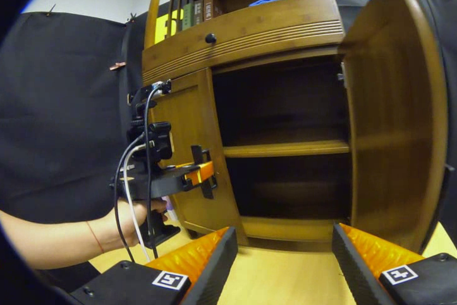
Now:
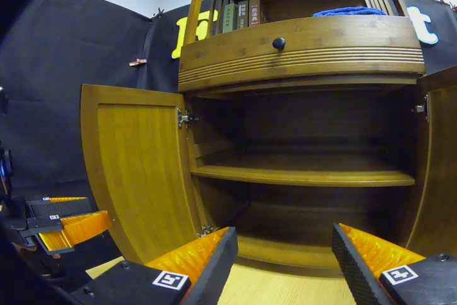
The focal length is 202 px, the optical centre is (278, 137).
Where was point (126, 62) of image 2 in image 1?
[106, 68]
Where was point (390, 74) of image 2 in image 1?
[308, 48]
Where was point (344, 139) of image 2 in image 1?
[302, 115]
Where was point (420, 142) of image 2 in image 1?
[347, 109]
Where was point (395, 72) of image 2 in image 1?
[313, 46]
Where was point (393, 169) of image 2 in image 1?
[333, 138]
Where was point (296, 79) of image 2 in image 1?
[228, 66]
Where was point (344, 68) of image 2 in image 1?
[264, 50]
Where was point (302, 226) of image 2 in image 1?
[272, 199]
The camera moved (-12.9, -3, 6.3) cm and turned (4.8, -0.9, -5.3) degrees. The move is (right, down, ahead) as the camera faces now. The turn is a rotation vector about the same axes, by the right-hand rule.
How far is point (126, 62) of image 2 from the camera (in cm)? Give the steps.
In image 1: (106, 68)
Lens distortion: too large to triangulate
Depth ≈ 79.0 cm
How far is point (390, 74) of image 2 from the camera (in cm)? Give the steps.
In image 1: (308, 48)
Lens distortion: too large to triangulate
Depth ≈ 32.6 cm
